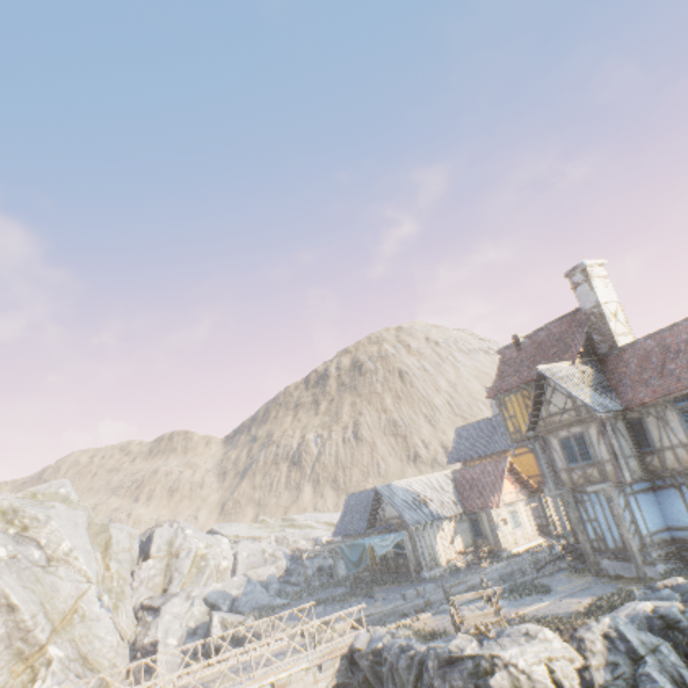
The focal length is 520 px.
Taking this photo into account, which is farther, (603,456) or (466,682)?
(603,456)

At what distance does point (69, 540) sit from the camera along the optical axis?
116ft

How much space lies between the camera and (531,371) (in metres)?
30.5

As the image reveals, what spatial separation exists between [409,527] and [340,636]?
12.0m

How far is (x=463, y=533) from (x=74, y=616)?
2653 centimetres

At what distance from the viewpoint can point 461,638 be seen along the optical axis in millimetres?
18437

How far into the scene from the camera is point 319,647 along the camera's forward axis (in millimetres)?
21337

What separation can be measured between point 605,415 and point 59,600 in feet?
109

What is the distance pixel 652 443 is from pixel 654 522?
357cm

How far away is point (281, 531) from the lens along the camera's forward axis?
5553cm

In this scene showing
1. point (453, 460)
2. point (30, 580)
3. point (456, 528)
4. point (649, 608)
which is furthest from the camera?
point (453, 460)

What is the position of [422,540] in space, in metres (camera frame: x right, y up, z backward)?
(5.06, -13.26, -35.28)

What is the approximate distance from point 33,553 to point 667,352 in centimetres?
3773

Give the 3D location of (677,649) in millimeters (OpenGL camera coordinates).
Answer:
(10202, -9528, -16942)

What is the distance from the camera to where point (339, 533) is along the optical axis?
41.7 meters

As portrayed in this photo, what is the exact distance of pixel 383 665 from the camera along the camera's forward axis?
2063cm

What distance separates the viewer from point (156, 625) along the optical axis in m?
33.7

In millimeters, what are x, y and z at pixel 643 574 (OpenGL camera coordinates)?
(12467, -9821, -23066)

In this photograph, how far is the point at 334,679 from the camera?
21448 mm

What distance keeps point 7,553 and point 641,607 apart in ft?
111

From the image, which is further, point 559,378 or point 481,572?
point 481,572

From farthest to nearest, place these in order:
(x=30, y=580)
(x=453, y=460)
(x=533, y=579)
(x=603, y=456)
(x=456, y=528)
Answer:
(x=453, y=460)
(x=456, y=528)
(x=30, y=580)
(x=533, y=579)
(x=603, y=456)
